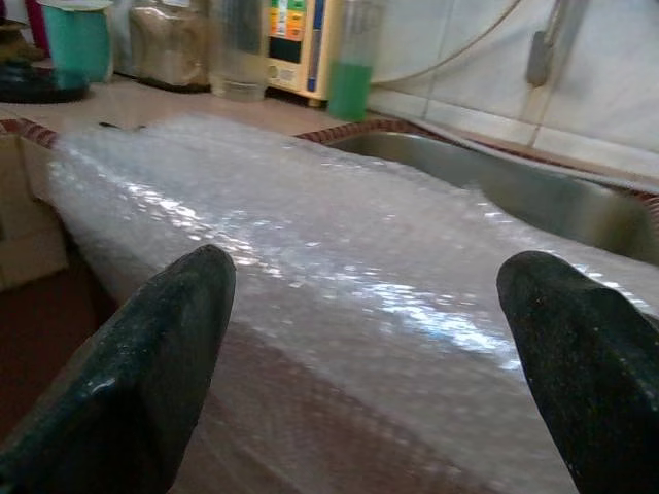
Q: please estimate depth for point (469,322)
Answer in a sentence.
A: The distance between the lens and point (469,322) is 20.0cm.
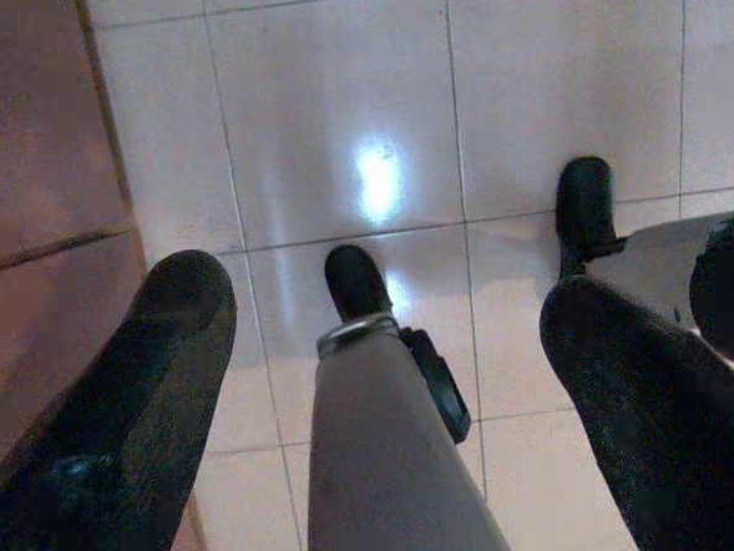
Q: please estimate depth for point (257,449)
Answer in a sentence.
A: The distance between the lens and point (257,449) is 73.8cm.
